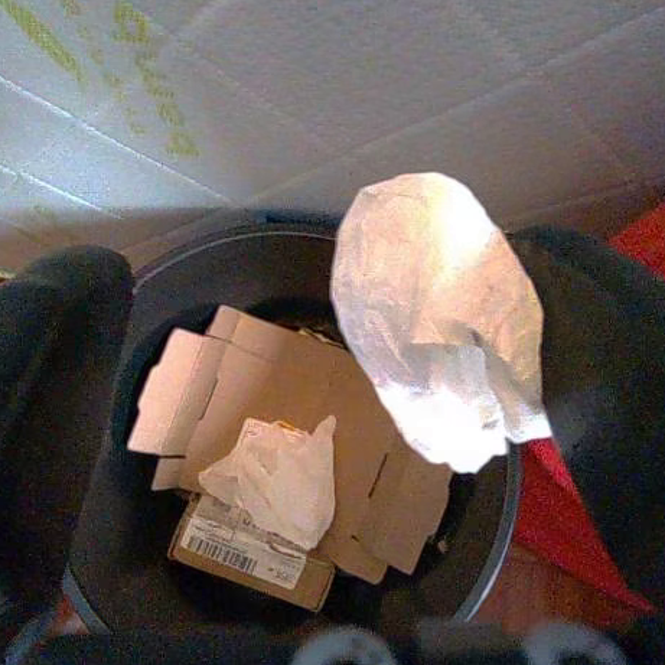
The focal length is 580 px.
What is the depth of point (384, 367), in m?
0.101
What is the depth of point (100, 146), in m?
0.313
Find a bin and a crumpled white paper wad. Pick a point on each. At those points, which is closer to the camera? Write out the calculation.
Bin: at (499, 527), depth ≈ 34.1 cm
Crumpled white paper wad: at (434, 312), depth ≈ 8.7 cm
Comparison: 8.7 < 34.1
Answer: crumpled white paper wad
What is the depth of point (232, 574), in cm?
41.9
